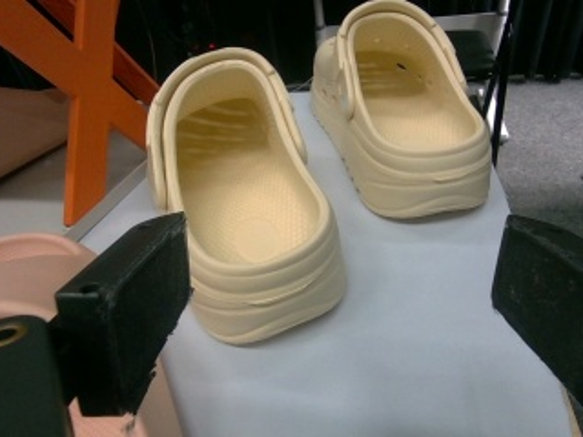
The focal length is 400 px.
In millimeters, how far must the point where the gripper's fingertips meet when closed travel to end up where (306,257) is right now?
63

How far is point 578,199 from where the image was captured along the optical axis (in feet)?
3.92

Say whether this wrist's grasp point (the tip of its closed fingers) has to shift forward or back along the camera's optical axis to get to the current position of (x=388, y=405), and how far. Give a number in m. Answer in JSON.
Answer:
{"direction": "forward", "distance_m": 0.056}

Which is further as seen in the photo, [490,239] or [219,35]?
[219,35]

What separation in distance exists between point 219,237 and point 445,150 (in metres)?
0.14

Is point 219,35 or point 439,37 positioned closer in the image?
point 439,37

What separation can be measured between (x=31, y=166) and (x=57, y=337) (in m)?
0.41

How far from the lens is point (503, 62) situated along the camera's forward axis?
3.425ft

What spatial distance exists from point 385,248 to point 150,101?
13.83 inches

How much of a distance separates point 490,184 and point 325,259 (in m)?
0.16

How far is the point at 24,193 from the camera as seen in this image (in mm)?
356

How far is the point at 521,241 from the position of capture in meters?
0.08

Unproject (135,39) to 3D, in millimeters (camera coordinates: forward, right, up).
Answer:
(1468, -574, 663)

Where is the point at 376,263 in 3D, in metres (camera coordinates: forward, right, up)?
(0.235, 0.051, -0.027)

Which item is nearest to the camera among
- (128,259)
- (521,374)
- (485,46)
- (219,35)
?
(128,259)

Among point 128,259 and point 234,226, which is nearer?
point 128,259

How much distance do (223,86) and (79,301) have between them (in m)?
0.23

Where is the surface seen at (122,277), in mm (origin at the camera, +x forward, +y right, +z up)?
(67, -28, -10)

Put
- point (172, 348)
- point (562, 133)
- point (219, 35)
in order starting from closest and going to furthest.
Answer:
point (172, 348) < point (562, 133) < point (219, 35)

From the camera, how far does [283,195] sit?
0.780ft

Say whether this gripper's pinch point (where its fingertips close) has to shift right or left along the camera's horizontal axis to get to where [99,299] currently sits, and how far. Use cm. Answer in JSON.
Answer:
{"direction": "left", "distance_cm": 4.2}

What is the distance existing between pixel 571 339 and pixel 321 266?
0.12m

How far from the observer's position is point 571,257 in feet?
0.23

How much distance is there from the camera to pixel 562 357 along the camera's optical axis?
0.243 ft

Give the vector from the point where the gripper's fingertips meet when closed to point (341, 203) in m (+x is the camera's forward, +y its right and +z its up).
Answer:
(0.175, 0.025, 0.018)

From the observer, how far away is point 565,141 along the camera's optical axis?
1460 mm

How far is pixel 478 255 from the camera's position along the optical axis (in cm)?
22.8
